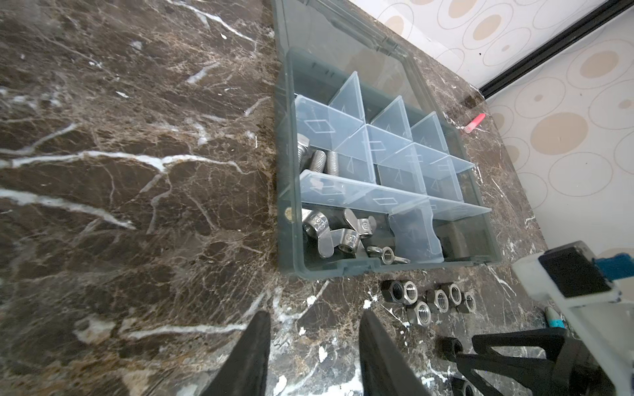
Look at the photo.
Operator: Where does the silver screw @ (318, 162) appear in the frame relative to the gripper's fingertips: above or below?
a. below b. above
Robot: b
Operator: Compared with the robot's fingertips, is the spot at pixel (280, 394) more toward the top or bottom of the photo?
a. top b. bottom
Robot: b
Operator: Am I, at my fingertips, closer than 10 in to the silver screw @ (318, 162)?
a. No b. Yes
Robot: b
